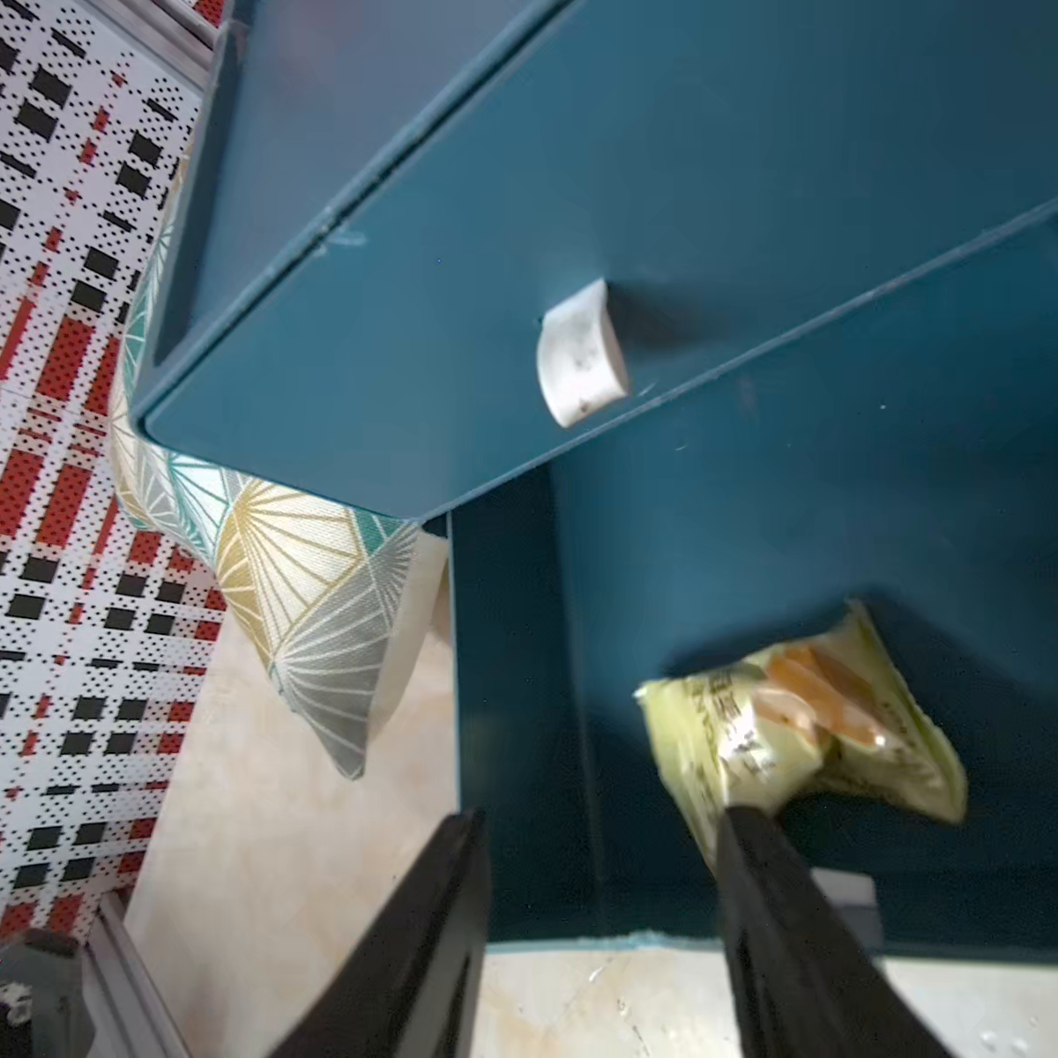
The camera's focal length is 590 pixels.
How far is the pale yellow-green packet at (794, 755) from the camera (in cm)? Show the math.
Actual span ≈ 6.8 cm
Edges: (677, 802), (917, 706)
Span in pixels = sqrt((917 - 677)^2 + (802 - 706)^2) = 258 px
Depth = focal length * actual span / span in pixels = 590 * 6.8 / 258 = 15.6 cm
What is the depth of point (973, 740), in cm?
14.6
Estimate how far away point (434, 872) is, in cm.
7.8
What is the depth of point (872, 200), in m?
0.096
